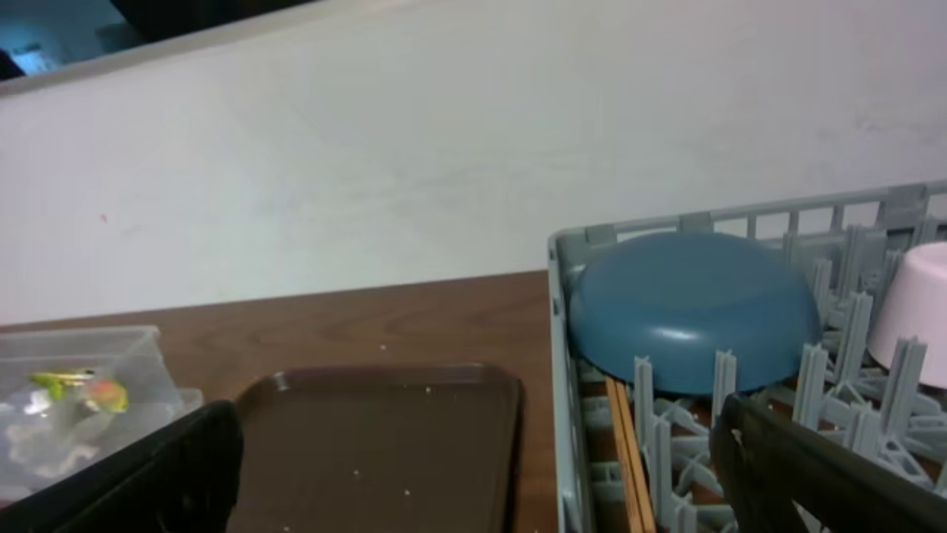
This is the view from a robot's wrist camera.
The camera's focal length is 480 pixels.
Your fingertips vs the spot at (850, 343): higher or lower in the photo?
lower
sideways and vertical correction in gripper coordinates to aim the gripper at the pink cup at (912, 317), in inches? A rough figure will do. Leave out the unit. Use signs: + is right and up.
[+12, -4]
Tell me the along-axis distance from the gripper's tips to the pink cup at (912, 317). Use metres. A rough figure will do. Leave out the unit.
0.22
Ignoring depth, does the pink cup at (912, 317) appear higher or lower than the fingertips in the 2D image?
higher
